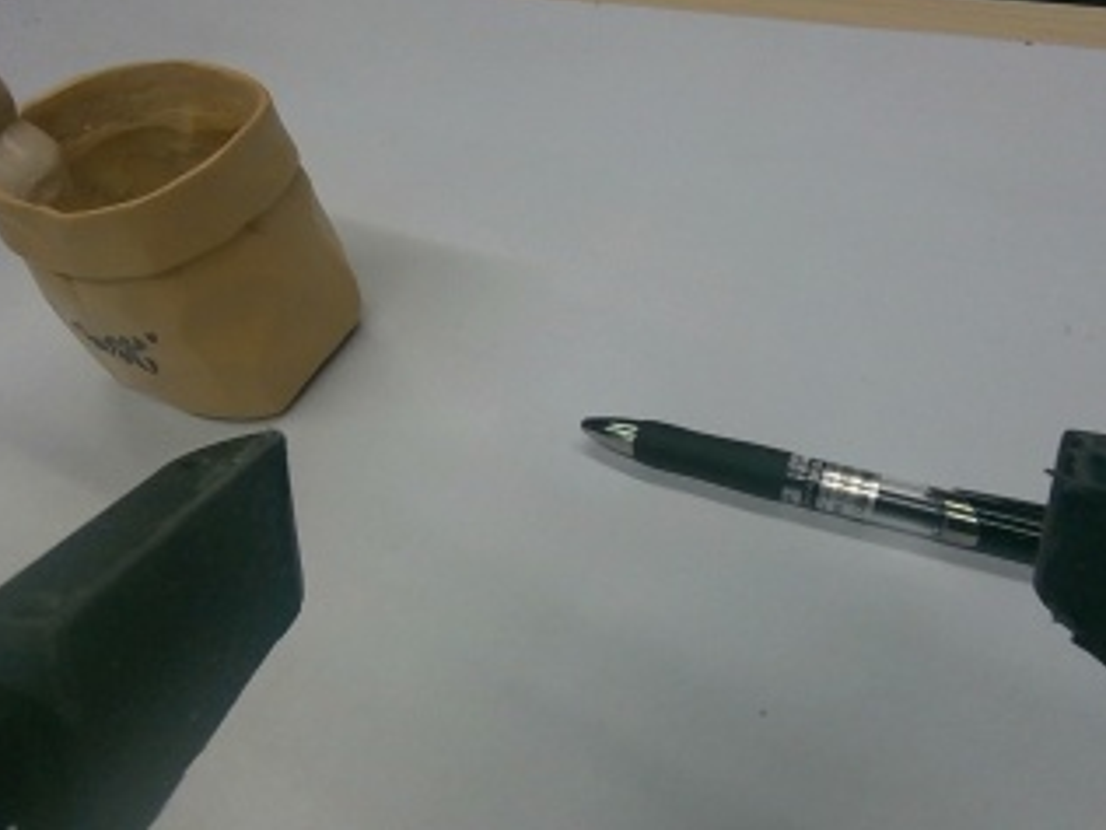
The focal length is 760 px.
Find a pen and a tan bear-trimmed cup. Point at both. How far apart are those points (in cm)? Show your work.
Pen: at (978, 523), depth: about 16.6 cm
Tan bear-trimmed cup: at (183, 260), depth: about 17.9 cm
Difference in the image plane: about 19.1 cm
Depth difference = 17.9 - 16.6 = 1.3 cm
Distance = sqrt(difference in the image plane^2 + depth difference^2) = sqrt(19.1^2 + 1.3^2) = 19.1 cm
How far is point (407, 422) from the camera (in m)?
0.216
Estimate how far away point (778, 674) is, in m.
0.159
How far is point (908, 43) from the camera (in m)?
0.321
